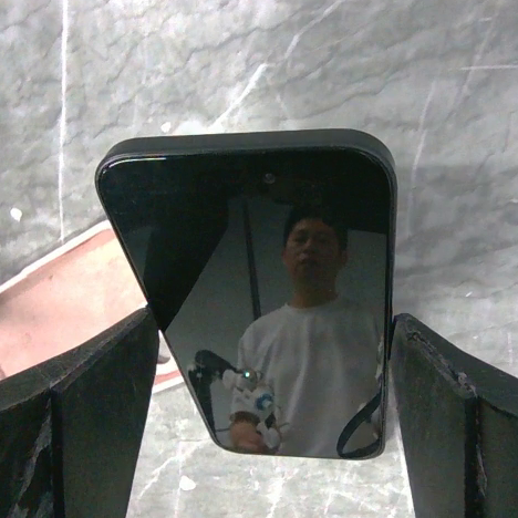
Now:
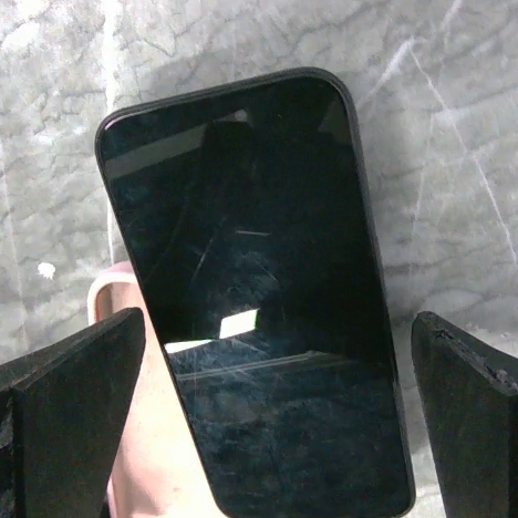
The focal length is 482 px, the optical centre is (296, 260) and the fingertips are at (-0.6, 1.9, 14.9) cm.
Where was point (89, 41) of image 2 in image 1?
[52, 43]
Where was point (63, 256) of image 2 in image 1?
[28, 204]
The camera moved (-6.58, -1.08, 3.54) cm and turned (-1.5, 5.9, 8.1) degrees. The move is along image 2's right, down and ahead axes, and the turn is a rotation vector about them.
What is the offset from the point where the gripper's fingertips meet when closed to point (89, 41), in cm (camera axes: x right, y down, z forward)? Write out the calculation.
In image 1: (52, 43)
Lens distortion: small
Corrected for the turn = (52, 43) rotated by (1.5, -5.9, -8.1) degrees = (-49, 56)
Shift in x = -49 - 89 = -138 px
Pixels from centre = -49 - 296 = -345 px
Depth = (focal length * move right - pixels from centre * move ahead) / shift = (482 * (-6.58) - (-345) * 3.54) / (-138) = (-3171.56 - (-1221.3)) / (-138) = -1950.26 / (-138) = 14.1 cm
Right of the camera = (x - centre x) * depth / focal length = (89 - 296) * 14.1 / 482 = -6.1 cm
Down from the camera = (y - centre y) * depth / focal length = (41 - 260) * 14.1 / 482 = -6.4 cm
Offset = (right, down, depth) - fingertips = (-6.1, -6.4, 14.1) - (-0.6, 1.9, 14.9) = (-5.5, -8.3, -0.8) cm
Between the fingers? no
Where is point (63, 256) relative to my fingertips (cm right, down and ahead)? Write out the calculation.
In image 1: (28, 204)
Lens distortion: small
Corrected for the turn = (28, 204) rotated by (1.5, -5.9, -8.1) degrees = (-49, 232)
Shift in x = -49 - 63 = -112 px
Pixels from centre = -49 - 296 = -345 px
Depth = (focal length * move right - pixels from centre * move ahead) / shift = (482 * (-6.58) - (-345) * 3.54) / (-112) = (-3171.56 - (-1221.3)) / (-112) = -1950.26 / (-112) = 17.4 cm
Right of the camera = (x - centre x) * depth / focal length = (63 - 296) * 17.4 / 482 = -8.4 cm
Down from the camera = (y - centre y) * depth / focal length = (256 - 260) * 17.4 / 482 = -0.1 cm
Offset = (right, down, depth) - fingertips = (-8.4, -0.1, 17.4) - (-0.6, 1.9, 14.9) = (-7.8, -2.0, 2.5) cm
Between the fingers? no
